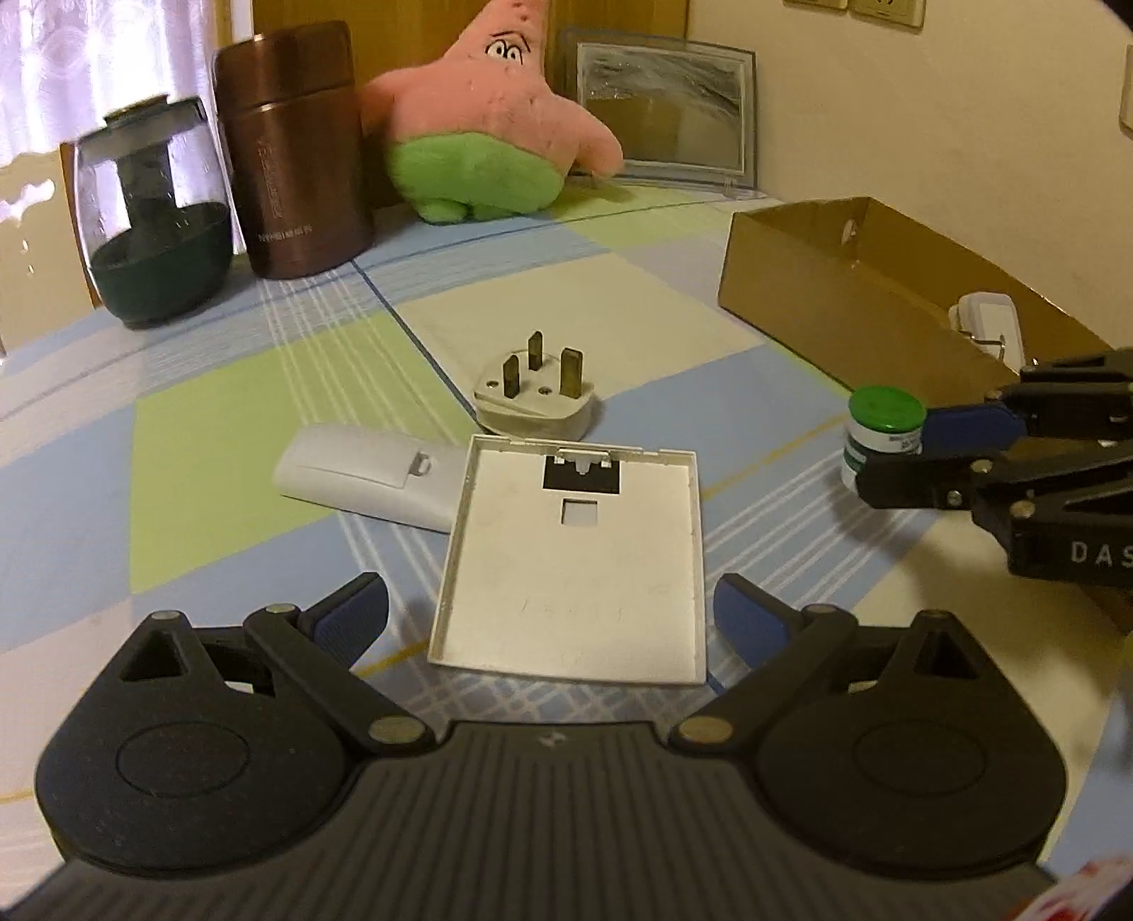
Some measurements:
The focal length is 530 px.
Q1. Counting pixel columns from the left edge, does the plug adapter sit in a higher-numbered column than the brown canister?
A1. yes

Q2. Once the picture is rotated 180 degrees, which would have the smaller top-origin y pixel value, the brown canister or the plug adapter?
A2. the plug adapter

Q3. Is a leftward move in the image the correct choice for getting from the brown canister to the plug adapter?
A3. no

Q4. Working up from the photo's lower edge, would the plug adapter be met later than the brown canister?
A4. no

